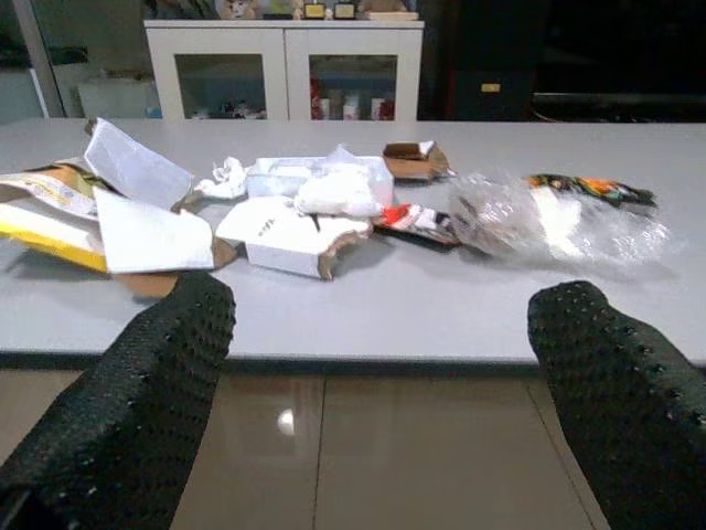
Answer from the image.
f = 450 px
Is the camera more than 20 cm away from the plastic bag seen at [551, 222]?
yes
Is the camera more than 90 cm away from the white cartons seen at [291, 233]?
no
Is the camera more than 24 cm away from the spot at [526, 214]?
yes
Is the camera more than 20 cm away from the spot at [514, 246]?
yes
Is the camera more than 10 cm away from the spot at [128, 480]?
no
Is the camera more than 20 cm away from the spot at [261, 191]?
yes
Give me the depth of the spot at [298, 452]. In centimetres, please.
100.0 cm
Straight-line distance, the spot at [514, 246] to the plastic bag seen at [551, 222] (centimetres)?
4.0 cm
